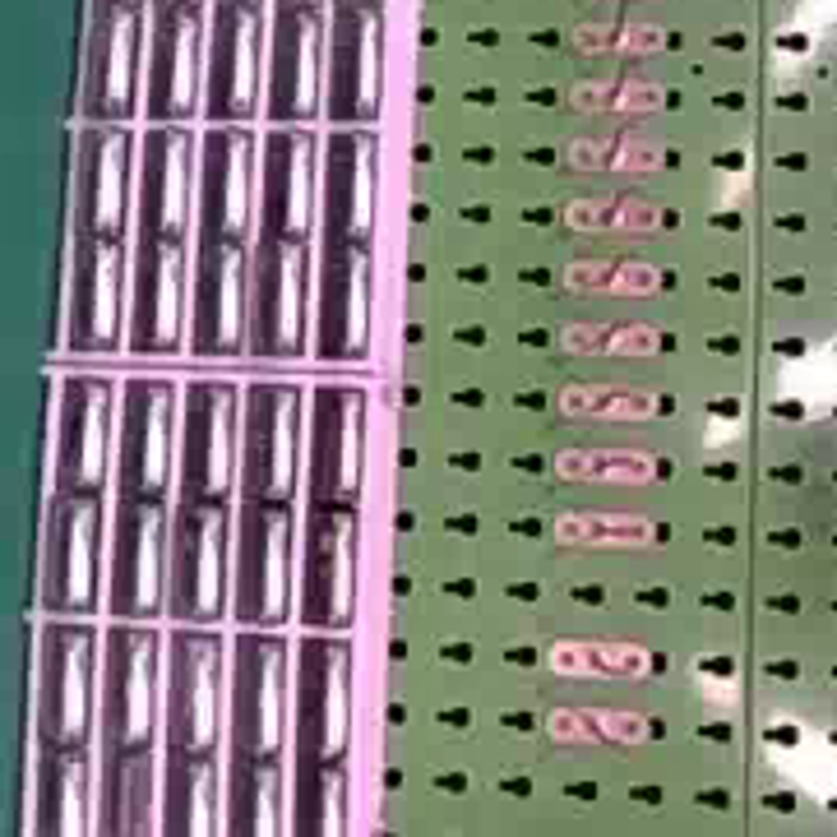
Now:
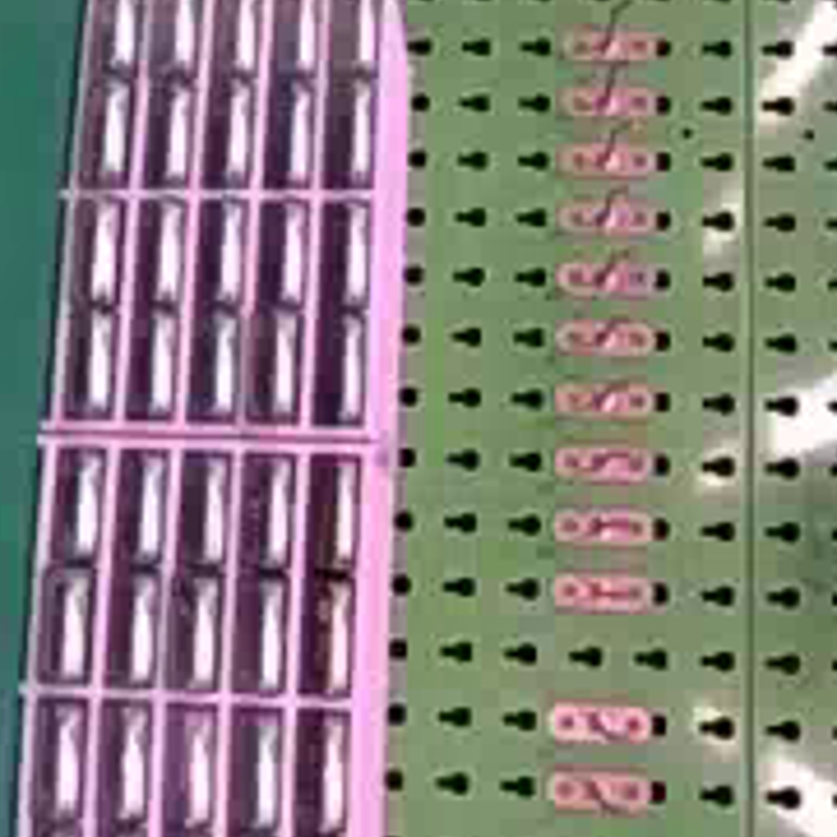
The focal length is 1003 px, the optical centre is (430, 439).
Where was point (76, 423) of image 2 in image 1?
[81, 354]
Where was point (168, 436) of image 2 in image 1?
[173, 368]
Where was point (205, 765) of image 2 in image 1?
[210, 691]
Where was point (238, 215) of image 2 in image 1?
[243, 146]
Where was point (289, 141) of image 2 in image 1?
[295, 71]
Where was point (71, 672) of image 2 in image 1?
[77, 599]
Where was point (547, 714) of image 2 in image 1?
[548, 651]
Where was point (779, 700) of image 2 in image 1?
[778, 639]
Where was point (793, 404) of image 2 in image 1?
[799, 346]
